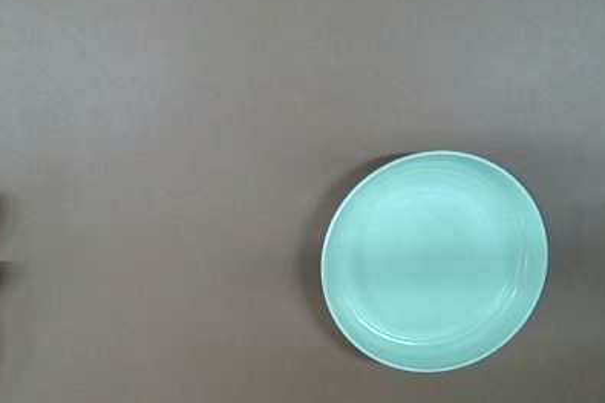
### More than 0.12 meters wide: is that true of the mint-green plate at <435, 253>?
Yes.

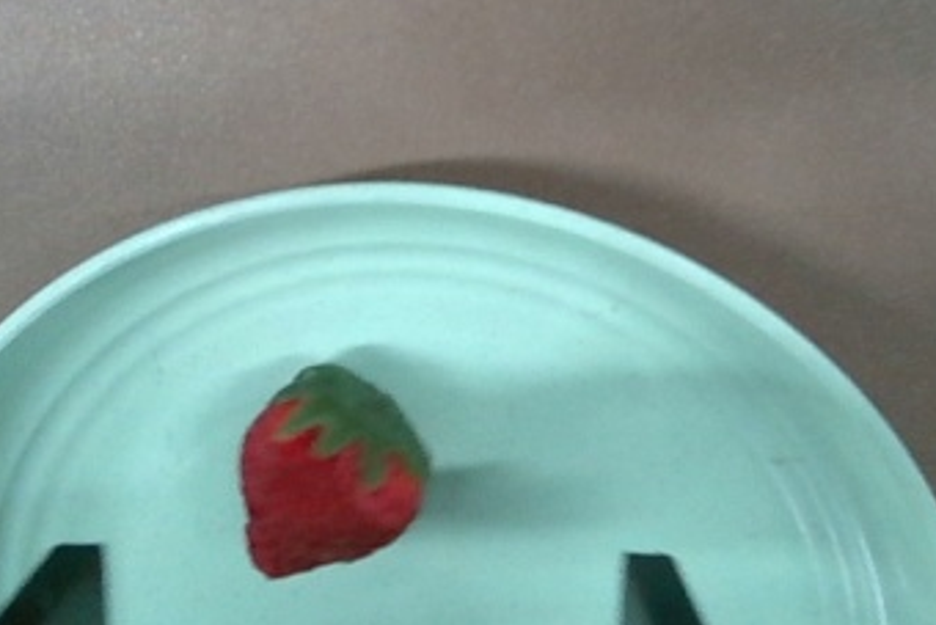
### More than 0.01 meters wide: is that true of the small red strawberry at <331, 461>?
Yes.

